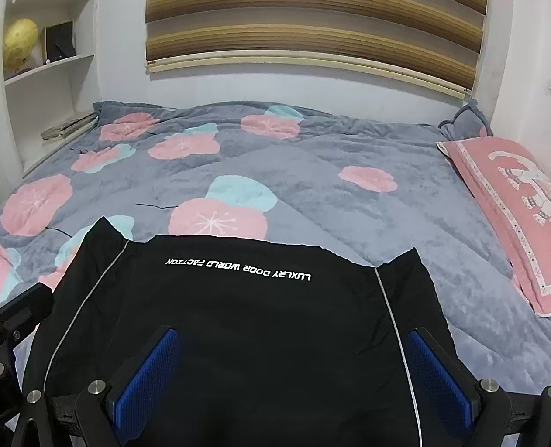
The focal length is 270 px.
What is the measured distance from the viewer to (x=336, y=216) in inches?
21.81

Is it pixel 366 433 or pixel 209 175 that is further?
pixel 209 175

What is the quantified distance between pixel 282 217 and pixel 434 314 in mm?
350

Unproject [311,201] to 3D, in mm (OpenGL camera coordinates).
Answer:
(80, 50, -595)

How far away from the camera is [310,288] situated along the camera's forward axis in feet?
0.94

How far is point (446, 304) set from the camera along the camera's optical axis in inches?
14.16

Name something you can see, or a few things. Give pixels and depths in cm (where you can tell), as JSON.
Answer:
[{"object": "black garment", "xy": [252, 346], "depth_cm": 23.9}, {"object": "pink pillow", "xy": [527, 219]}, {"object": "grey quilt", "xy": [318, 167], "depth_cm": 72.1}, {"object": "striped blind", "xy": [313, 18], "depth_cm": 79.4}]

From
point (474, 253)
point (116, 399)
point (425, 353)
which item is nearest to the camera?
point (116, 399)

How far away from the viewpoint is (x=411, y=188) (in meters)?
0.66

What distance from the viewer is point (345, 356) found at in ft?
0.79

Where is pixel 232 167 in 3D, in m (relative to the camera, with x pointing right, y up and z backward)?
(-0.115, 0.149, -0.702)

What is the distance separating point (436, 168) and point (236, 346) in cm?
83.2

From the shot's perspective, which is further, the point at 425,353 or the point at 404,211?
the point at 404,211

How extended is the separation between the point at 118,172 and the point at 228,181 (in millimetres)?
349

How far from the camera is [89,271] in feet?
1.00

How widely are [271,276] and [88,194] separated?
1.977 ft

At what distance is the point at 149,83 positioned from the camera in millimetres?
1016

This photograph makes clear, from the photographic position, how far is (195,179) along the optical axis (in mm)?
647
